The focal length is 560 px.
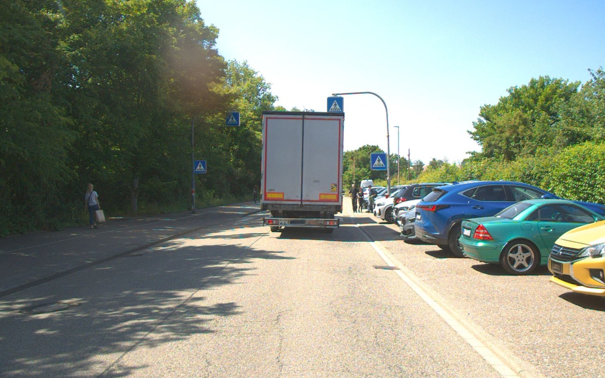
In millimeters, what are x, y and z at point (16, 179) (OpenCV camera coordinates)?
(-10137, -321, 20085)

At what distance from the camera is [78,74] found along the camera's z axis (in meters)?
24.3

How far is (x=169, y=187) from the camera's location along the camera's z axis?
35.0 m

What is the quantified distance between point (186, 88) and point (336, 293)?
23.7 m

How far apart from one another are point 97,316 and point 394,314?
367 centimetres

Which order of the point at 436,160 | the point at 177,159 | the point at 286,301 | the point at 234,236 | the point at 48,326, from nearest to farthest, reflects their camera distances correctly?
the point at 48,326
the point at 286,301
the point at 234,236
the point at 177,159
the point at 436,160

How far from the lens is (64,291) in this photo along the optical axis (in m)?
8.96

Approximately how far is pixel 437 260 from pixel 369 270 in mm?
1932

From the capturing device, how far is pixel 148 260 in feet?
42.0

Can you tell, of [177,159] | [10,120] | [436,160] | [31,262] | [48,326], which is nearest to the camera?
[48,326]

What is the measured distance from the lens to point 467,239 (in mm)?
10758

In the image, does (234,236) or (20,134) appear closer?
(20,134)

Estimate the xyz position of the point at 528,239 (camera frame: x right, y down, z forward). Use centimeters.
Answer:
(408, 87, 1019)

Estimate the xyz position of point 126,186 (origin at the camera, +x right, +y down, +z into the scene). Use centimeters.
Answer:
(-1036, -14, 3329)

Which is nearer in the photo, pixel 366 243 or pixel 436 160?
pixel 366 243

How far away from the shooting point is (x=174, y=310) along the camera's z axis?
7.00m

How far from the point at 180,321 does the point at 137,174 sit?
87.8 feet

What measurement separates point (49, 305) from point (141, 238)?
998 cm

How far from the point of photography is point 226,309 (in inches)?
279

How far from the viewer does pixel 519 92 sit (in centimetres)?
4828

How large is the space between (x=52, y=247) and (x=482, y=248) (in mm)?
10732

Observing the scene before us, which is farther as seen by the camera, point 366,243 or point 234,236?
point 234,236

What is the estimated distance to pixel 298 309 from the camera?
728 cm
